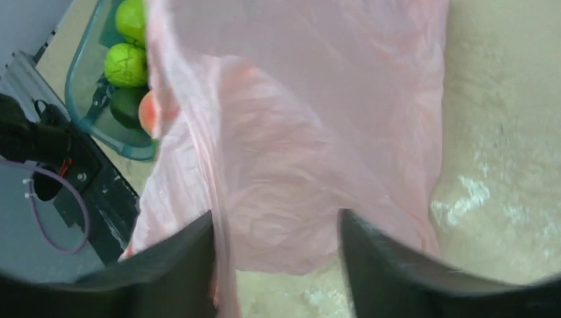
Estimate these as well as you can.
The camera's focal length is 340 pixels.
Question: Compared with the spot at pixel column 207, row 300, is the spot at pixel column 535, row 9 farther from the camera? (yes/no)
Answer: yes

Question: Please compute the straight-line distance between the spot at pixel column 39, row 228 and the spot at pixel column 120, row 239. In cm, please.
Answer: 19.8 cm

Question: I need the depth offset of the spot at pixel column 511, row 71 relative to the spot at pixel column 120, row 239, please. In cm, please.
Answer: -17.0 cm

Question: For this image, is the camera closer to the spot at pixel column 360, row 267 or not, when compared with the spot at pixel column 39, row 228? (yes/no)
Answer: yes

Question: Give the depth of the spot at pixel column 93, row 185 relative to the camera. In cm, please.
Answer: 55.3 cm

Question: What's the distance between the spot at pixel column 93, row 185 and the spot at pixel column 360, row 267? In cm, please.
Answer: 55.4 cm

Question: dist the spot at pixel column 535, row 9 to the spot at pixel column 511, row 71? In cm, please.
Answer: 6.7 cm

